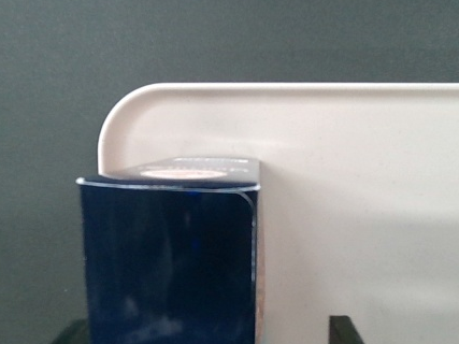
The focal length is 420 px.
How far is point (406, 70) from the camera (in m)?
0.206
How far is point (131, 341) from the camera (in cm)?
9.9
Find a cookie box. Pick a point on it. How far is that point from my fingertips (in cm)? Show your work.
Where the fingertips would meet: pixel (207, 318), depth ~ 16.3 cm
Cookie box: pixel (170, 298), depth ~ 9.7 cm
Forward = object depth - fingertip depth = 9.7 - 16.3 = -6.6 cm
Right of the fingertips ~ -0.4 cm
Down from the fingertips ~ -2.6 cm
Distance = sqrt(forward**2 + right**2 + down**2) = sqrt((-6.6)**2 + (-0.4)**2 + (-2.6)**2) = 7.1 cm
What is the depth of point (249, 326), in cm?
9.7
